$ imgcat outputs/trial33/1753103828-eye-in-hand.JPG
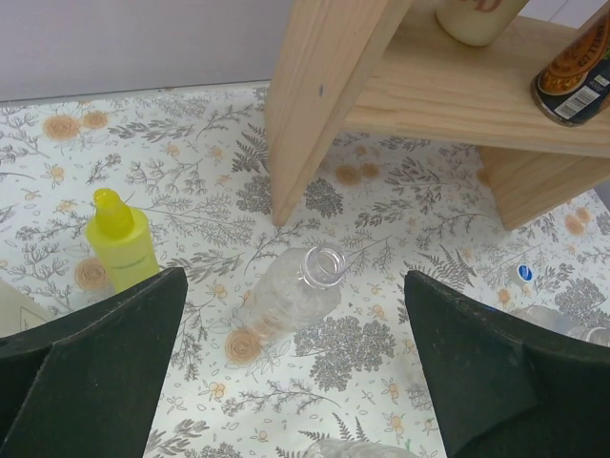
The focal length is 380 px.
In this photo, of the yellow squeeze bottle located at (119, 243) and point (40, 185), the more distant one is point (40, 185).
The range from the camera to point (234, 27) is 0.505 meters.
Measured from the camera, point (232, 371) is 0.407 meters away.
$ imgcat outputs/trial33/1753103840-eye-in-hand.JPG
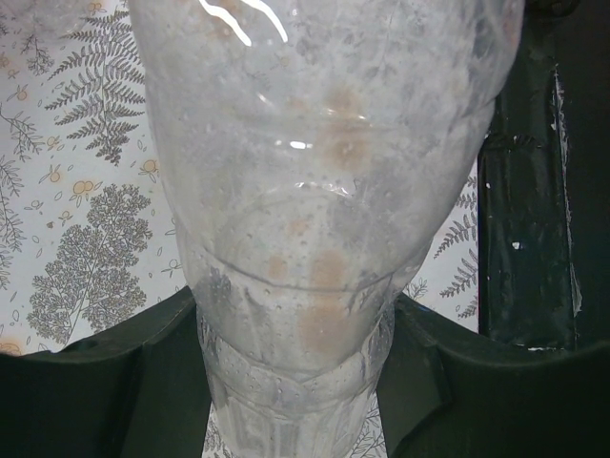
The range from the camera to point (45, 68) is 0.334 meters.
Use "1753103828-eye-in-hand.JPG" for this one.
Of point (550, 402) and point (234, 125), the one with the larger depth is point (234, 125).
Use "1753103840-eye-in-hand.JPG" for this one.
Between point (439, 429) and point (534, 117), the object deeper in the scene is point (534, 117).
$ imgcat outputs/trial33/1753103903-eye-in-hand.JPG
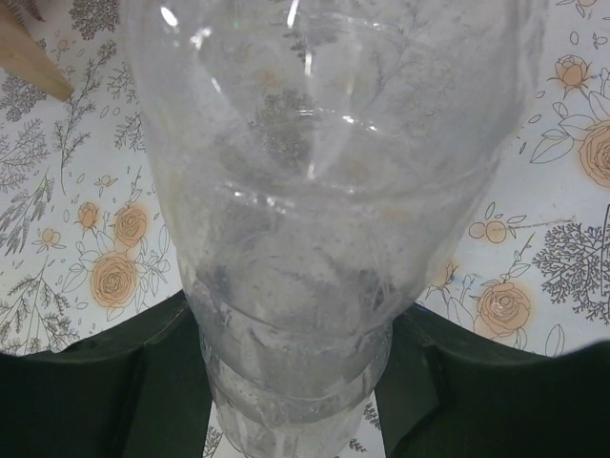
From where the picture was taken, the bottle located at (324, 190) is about 0.243 meters away.
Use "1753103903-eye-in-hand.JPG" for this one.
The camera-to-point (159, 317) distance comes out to 0.093 meters.
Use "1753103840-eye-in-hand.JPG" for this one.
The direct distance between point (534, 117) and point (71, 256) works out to 0.399 meters.
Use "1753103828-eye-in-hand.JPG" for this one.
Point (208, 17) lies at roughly 0.478 meters from the camera.
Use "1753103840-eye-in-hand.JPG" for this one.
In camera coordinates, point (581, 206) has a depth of 0.295 meters.
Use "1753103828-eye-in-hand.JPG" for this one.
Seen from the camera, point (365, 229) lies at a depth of 0.529 meters.
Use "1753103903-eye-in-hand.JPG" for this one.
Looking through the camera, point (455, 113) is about 0.236 meters away.
